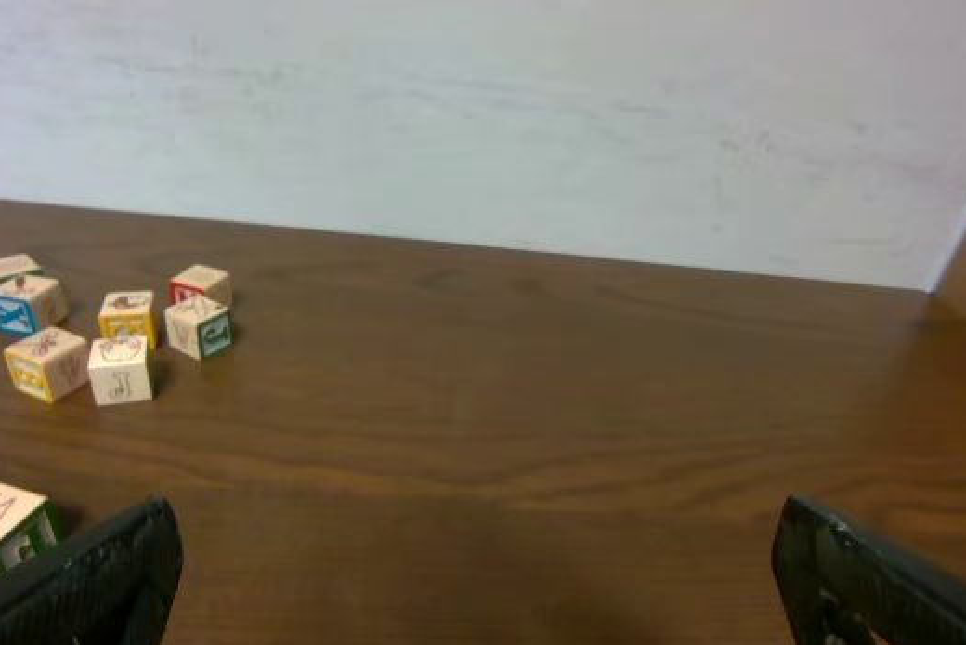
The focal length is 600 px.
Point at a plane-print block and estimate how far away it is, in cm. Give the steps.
Location: (49, 355)
Endpoints: (37, 333), (64, 394)
Size in the image = √((64 − 37)² + (394 − 333)²) = 67 px
Actual size ≈ 3.9 cm
Depth = focal length × actual size ÷ size in the image = 600 × 3.9 ÷ 67 = 34.9 cm
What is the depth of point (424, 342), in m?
0.45
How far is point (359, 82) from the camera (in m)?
0.53
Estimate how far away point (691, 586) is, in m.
0.29
